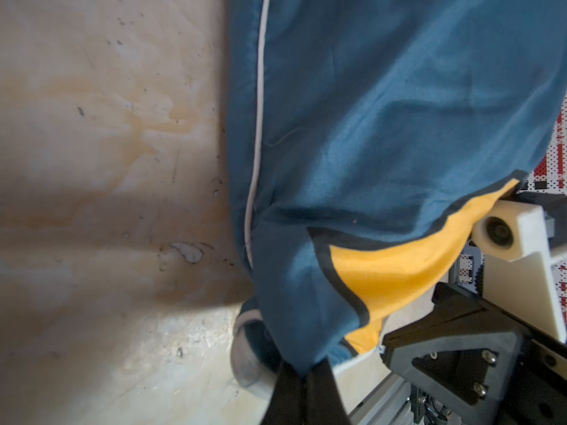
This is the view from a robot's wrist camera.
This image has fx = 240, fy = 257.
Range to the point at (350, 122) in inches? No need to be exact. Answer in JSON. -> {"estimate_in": 4}
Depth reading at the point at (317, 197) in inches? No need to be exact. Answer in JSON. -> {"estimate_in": 4}
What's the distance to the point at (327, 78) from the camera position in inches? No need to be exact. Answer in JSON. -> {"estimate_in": 4}
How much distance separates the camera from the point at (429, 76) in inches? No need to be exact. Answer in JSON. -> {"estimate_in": 4}
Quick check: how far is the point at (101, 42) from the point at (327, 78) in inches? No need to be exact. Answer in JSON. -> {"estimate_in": 4}
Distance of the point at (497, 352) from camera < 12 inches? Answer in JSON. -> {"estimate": true}
